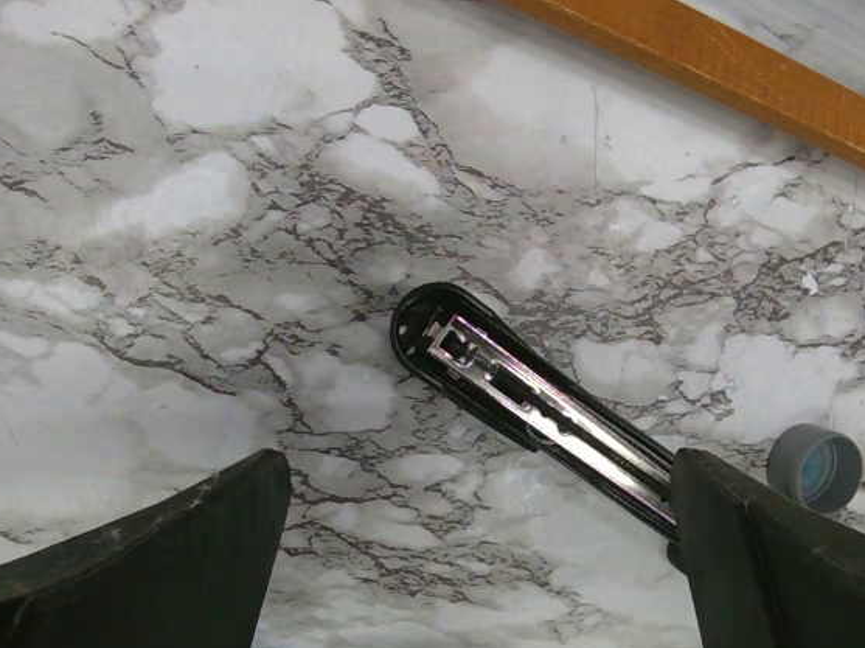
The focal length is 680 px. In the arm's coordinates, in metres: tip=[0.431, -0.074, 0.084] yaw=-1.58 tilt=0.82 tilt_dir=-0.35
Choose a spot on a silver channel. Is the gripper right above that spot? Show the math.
Silver channel: pixel (488, 359)
Where the gripper would land: (418, 416)
Gap right in the image ≈ 0.017 m
Gap up in the image ≈ 0.019 m
Image right, in the arm's axes = (cos(yaw), sin(yaw)) = (cos(-1.58), sin(-1.58)) = (-0.009, -1.000)
Image up, in the arm's axes = (-sin(yaw), cos(yaw)) = (1.000, -0.009)
Move = gap right * image right + gap up * image up = 0.017 * (-0.009, -1.000) + 0.019 * (1.000, -0.009) = (0.019, -0.017) m
New position = tip + move = (0.431, -0.074) + (0.019, -0.017) = (0.450, -0.091) m
Length of the move = sqrt(0.019^2 + (-0.017)^2) = 0.025 m
Lined up (within 0.02 m)? 0.025 >= 0.02, so no
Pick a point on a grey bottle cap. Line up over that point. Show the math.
Grey bottle cap: pixel (812, 468)
Where the gripper would land: (418, 416)
Gap right in the image ≈ 0.147 m
Gap up in the image ≈ -0.026 m
Image right, in the arm's axes = (cos(yaw), sin(yaw)) = (cos(-1.58), sin(-1.58)) = (-0.009, -1.000)
Image up, in the arm's axes = (-sin(yaw), cos(yaw)) = (1.000, -0.009)
Move = gap right * image right + gap up * image up = 0.147 * (-0.009, -1.000) + (-0.026) * (1.000, -0.009) = (-0.027, -0.147) m
New position = tip + move = (0.431, -0.074) + (-0.027, -0.147) = (0.404, -0.221) m
Length of the move = sqrt((-0.027)^2 + (-0.147)^2) = 0.149 m
Lined up before the move (within 0.02 m)? 0.149 >= 0.02, so no
